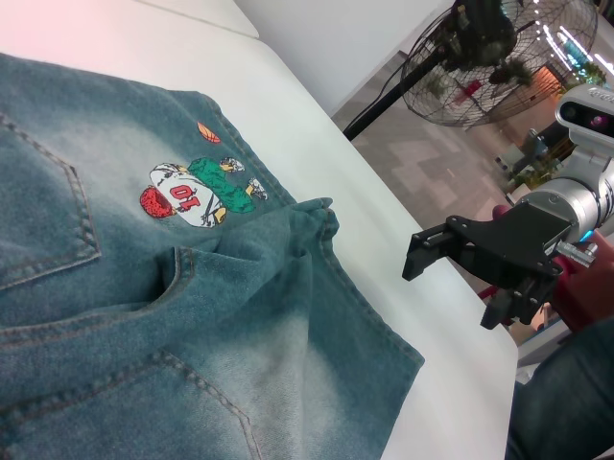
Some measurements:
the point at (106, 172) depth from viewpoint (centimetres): 35.7
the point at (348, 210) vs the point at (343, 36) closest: point at (348, 210)
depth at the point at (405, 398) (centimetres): 49.2
